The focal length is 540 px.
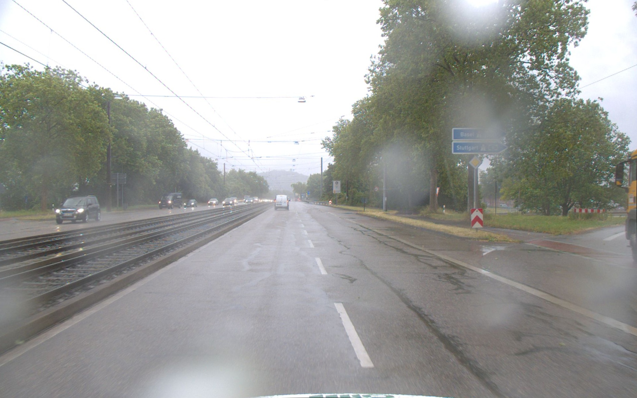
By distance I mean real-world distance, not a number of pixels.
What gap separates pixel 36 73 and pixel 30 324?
54.4 metres

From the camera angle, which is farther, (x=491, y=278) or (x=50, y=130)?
(x=50, y=130)

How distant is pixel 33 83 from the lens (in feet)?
164

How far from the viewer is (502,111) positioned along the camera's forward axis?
119ft

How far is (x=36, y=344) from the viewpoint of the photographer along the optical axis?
219 inches

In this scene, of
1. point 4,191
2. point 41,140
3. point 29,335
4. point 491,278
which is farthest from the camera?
point 41,140

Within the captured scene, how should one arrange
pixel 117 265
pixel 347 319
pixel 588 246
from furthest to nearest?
1. pixel 588 246
2. pixel 117 265
3. pixel 347 319

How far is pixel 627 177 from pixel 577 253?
8.30ft

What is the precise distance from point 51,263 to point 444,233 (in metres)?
16.1

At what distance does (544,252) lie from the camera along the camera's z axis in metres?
16.2

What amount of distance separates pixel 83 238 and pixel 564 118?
99.5 feet

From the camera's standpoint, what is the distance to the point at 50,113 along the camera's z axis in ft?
170

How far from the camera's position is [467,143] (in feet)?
80.9

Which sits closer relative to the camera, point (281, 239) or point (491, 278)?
point (491, 278)

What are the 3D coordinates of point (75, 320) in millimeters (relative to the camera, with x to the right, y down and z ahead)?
(-3092, 1487, 6680)

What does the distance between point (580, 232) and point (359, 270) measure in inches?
743

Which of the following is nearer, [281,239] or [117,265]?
[117,265]

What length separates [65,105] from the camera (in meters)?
48.4

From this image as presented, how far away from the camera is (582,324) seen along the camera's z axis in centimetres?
683

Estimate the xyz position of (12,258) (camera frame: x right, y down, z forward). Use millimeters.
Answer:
(-9027, 1722, 15536)

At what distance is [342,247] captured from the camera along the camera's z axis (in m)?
17.1

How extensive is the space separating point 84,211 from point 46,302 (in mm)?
27867

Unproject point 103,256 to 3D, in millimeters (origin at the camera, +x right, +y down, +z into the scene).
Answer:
(-6158, 1610, 14949)
